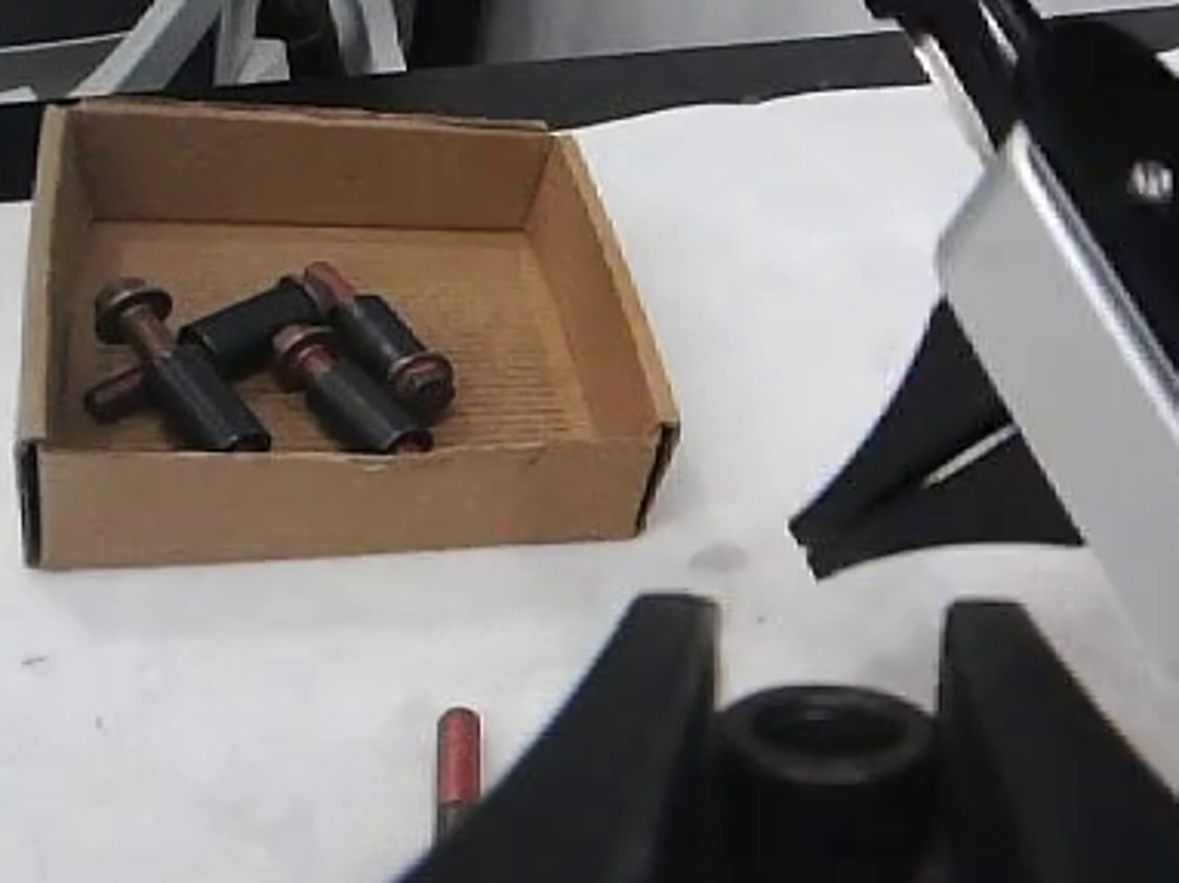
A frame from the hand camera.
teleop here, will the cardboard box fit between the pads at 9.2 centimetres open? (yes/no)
No.
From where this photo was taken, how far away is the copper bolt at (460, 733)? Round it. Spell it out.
Thirty-five centimetres.
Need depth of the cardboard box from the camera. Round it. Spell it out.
Fifty-three centimetres.
